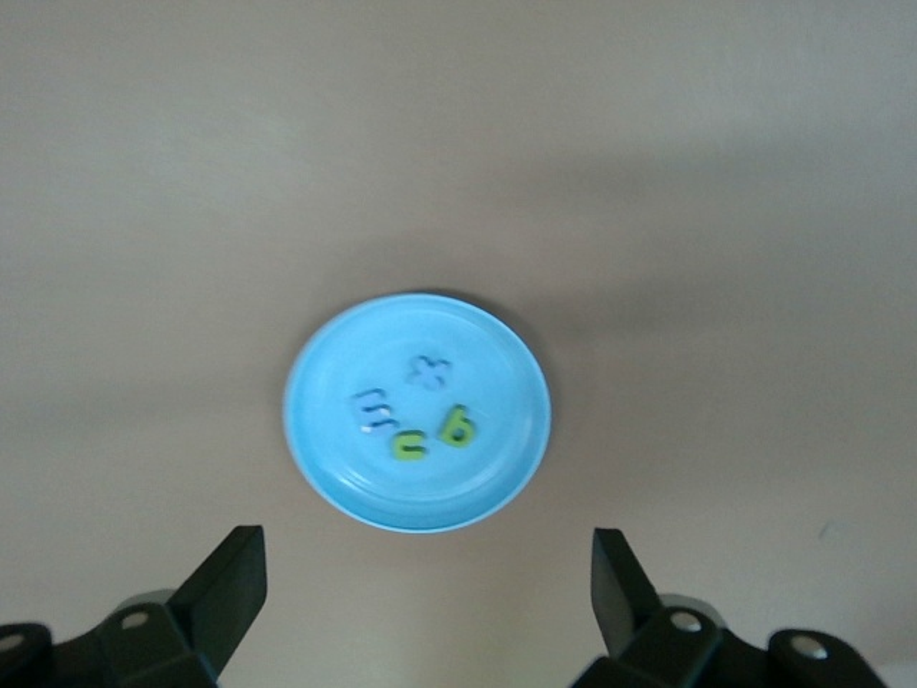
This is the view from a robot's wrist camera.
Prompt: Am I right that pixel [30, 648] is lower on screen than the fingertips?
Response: Yes.

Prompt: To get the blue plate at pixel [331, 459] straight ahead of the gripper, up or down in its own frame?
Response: You'd move down.

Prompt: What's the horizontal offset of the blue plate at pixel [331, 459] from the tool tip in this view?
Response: I'd say 9.6 centimetres to the left.

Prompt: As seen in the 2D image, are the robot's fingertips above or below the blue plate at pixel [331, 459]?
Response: In the 2D image, the robot's fingertips are below the blue plate at pixel [331, 459].

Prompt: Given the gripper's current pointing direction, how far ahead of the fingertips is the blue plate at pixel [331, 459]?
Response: 28.0 centimetres or so.

